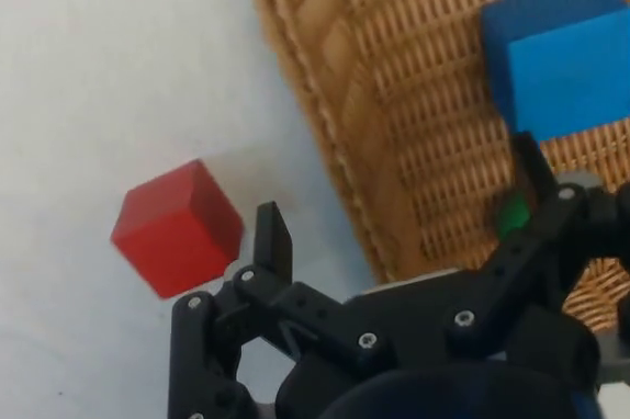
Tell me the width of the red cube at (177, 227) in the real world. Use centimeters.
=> 7 cm
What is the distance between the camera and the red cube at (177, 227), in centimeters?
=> 34 cm
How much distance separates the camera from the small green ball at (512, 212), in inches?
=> 14 in
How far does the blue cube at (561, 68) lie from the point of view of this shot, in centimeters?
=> 27 cm
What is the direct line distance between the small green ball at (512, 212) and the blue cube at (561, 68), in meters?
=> 0.09 m
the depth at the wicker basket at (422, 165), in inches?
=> 14 in
